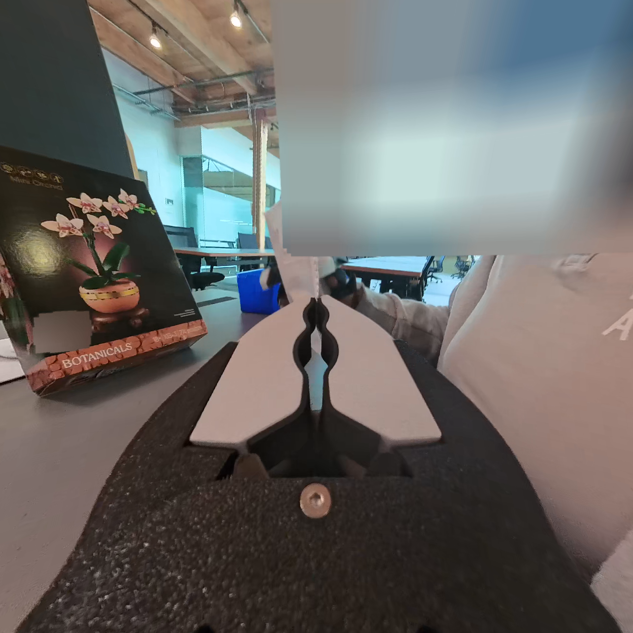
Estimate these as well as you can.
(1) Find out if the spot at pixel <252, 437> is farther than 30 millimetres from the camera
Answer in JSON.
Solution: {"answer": true}
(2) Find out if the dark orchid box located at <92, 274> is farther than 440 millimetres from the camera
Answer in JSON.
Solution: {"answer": false}
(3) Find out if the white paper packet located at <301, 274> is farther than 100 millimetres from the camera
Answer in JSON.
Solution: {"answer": true}
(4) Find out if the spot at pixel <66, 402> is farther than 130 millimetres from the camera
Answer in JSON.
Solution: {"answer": true}
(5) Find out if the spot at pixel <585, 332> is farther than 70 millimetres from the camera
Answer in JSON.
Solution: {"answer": true}
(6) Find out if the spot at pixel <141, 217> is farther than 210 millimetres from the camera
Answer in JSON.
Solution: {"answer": true}
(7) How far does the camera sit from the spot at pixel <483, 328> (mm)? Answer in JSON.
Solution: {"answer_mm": 232}
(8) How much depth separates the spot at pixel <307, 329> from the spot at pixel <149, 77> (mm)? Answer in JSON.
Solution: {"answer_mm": 4103}
